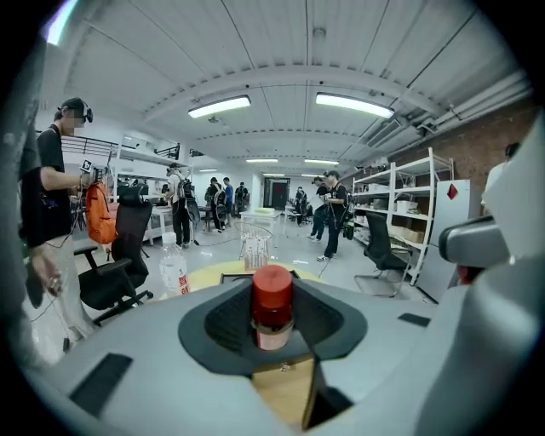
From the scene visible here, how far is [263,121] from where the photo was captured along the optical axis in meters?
2.624

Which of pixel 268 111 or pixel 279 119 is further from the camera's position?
pixel 279 119

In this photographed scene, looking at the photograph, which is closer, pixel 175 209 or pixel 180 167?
pixel 175 209

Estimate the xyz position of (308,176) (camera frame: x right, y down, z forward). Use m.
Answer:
(1.356, -1.538, 4.632)

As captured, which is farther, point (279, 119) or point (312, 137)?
point (312, 137)

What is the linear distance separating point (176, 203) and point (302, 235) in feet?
10.842

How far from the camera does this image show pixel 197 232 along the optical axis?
124.91 inches

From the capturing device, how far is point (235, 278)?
364mm

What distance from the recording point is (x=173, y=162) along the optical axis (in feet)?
8.207

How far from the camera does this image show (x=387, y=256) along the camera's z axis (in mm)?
1104

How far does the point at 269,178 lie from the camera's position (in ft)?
16.568

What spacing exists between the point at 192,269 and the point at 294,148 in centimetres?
437.5

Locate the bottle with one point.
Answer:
(272, 307)

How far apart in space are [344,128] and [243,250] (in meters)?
3.549

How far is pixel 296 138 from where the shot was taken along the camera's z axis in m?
3.088

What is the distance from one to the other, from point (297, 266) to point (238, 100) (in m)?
2.785

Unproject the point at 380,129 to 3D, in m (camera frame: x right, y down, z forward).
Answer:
(2.411, -1.987, 2.028)

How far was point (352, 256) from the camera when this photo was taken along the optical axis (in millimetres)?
2389
